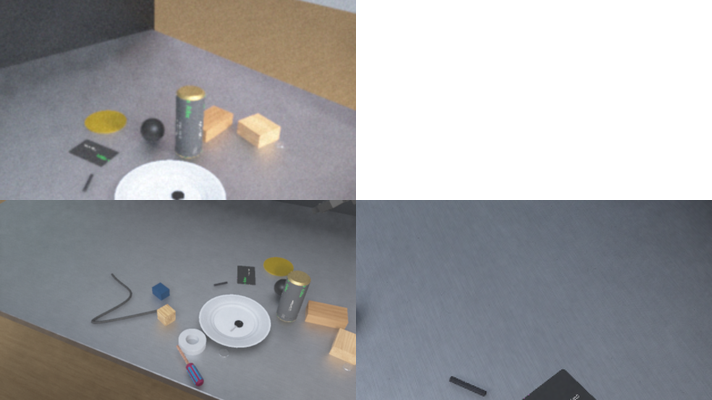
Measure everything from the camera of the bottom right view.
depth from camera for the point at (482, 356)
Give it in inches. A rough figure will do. Approximately 22 inches.
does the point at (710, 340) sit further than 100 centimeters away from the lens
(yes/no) No
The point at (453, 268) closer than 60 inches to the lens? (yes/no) Yes
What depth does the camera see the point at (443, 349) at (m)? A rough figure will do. Somewhere near 0.55 meters.
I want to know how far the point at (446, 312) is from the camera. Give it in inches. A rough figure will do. Estimated at 23 inches.
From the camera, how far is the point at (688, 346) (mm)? 582 millimeters or so.
